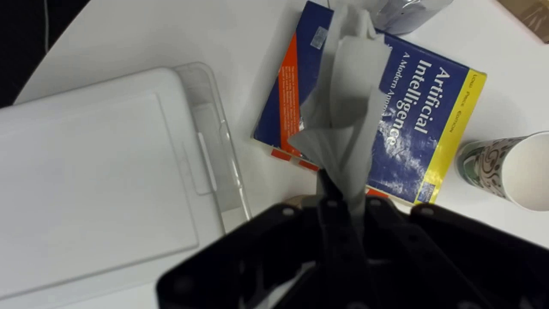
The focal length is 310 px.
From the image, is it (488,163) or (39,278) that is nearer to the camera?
(39,278)

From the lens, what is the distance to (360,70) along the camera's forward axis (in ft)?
0.469

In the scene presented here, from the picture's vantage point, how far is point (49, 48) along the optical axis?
0.427m

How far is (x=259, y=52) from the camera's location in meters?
0.418

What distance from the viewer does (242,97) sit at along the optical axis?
16.64 inches

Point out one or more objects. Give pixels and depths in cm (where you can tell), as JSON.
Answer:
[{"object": "bottle", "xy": [295, 201]}, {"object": "towel", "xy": [356, 86], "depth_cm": 14.4}]

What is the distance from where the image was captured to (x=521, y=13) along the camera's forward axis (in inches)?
16.30

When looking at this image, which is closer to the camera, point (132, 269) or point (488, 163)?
point (132, 269)

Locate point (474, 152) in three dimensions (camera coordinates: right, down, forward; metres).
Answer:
(0.245, -0.003, 0.390)

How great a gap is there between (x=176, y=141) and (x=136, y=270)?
0.135 m

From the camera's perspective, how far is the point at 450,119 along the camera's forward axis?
15.25 inches

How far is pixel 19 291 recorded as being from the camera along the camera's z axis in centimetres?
31.5

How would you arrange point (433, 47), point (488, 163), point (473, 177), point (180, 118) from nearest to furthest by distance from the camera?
point (180, 118), point (488, 163), point (473, 177), point (433, 47)

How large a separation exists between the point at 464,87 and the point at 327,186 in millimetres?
329

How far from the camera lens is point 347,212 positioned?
0.401ft

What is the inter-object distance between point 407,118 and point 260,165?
0.197 m

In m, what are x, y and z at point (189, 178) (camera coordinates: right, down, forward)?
(-0.085, 0.023, 0.308)

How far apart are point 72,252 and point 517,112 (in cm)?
56.7
